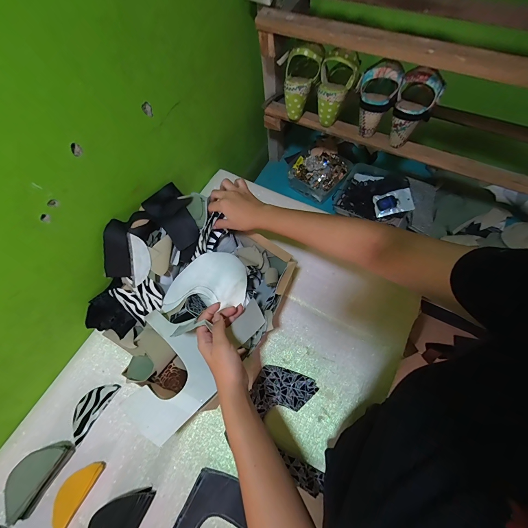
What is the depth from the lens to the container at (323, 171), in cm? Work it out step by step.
Edges: (298, 153), (343, 179)
Physical size parallel to the image plane ≈ 16.6 cm
Apparent size = √((343 − 298)² + (179 − 153)²) = 52 px
Focal length ≈ 280 px
Depth = focal length × physical size ÷ apparent size = 280 × 16.6 ÷ 52 = 89.4 cm
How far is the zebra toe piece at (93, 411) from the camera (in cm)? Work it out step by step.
Edges: (119, 384), (75, 445)
Physical size parallel to the image plane ≈ 14.9 cm
Apparent size = √((119 − 75)² + (445 − 384)²) = 75 px
Depth = focal length × physical size ÷ apparent size = 280 × 14.9 ÷ 75 = 55.6 cm
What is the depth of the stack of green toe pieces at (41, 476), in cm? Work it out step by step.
Edges: (66, 440), (6, 526)
Physical size parallel to the image plane ≈ 18.4 cm
Apparent size = √((66 − 6)² + (526 − 440)²) = 105 px
Depth = focal length × physical size ÷ apparent size = 280 × 18.4 ÷ 105 = 49.1 cm
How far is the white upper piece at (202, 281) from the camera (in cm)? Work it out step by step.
Edges: (164, 296), (247, 288)
Physical size parallel to the image plane ≈ 16.2 cm
Apparent size = √((247 − 164)² + (296 − 288)²) = 83 px
Depth = focal length × physical size ÷ apparent size = 280 × 16.2 ÷ 83 = 54.7 cm
